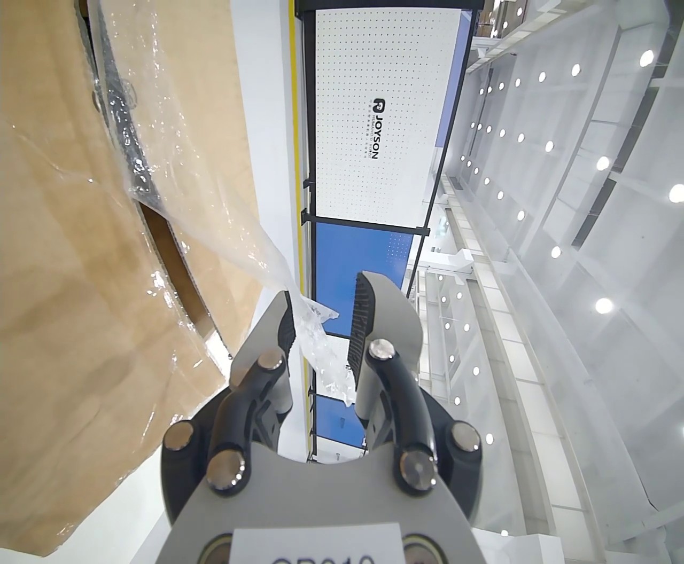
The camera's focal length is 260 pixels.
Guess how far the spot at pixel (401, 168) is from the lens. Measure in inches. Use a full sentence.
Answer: The spot at pixel (401, 168) sits 81.3 in from the camera.
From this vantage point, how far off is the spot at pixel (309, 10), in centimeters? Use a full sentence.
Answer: The distance between the lens and the spot at pixel (309, 10) is 162.6 cm.
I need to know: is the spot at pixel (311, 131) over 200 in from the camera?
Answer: No.
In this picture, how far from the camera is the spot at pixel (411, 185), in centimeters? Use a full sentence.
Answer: The range from the camera to the spot at pixel (411, 185) is 211.6 cm.
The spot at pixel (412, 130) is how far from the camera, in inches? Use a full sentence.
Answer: From the viewpoint of this photo, the spot at pixel (412, 130) is 74.5 in away.
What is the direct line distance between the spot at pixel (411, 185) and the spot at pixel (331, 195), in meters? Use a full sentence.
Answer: The straight-line distance between the spot at pixel (411, 185) and the spot at pixel (331, 195) is 0.695 m.
